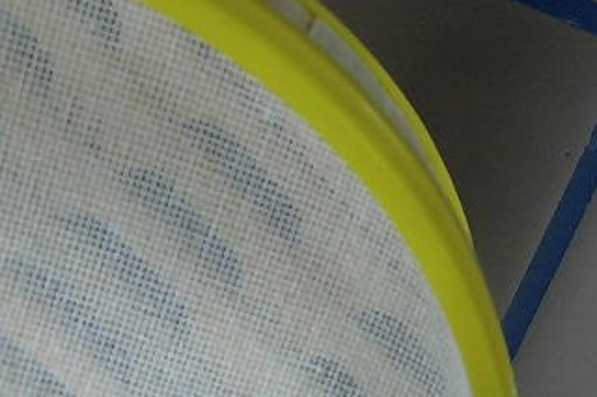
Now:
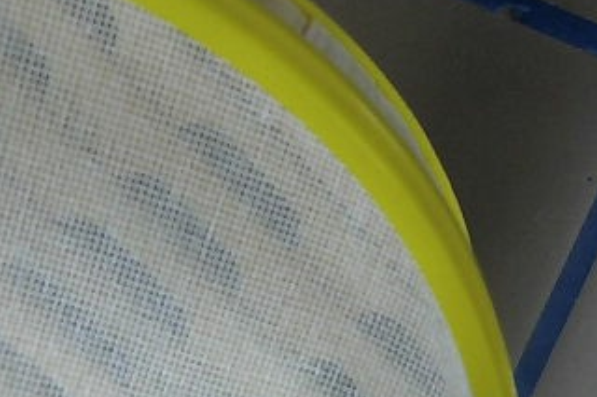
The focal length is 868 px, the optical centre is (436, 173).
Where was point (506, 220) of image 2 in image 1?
[481, 196]
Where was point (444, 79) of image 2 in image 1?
[417, 49]
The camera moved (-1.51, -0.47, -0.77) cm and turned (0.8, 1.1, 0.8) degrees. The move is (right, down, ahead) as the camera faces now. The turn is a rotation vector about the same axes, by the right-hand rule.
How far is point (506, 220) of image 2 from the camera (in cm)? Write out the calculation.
Match in image 1: (481, 196)
Lens distortion: small
Without the rotation = (481, 196) rotated by (-0.8, -1.1, -0.8) degrees = (465, 208)
Shift in x = 465 - 506 = -41 px
Pixels from centre = 465 - 436 = 29 px
Depth = (focal length · move right - pixels from centre · move ahead) / shift = (868 · (-1.51) - 29 · (-0.77)) / (-41) = (-1310.68 - (-22.33)) / (-41) = -1288.35 / (-41) = 31.4 cm
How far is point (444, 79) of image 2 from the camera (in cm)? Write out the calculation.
Match in image 1: (417, 49)
Lens distortion: small
Without the rotation = (417, 49) rotated by (-0.8, -1.1, -0.8) degrees = (399, 62)
Shift in x = 399 - 444 = -45 px
Pixels from centre = 399 - 436 = -37 px
Depth = (focal length · move right - pixels from centre · move ahead) / shift = (868 · (-1.51) - (-37) · (-0.77)) / (-45) = (-1310.68 - 28.49) / (-45) = -1339.17 / (-45) = 29.8 cm
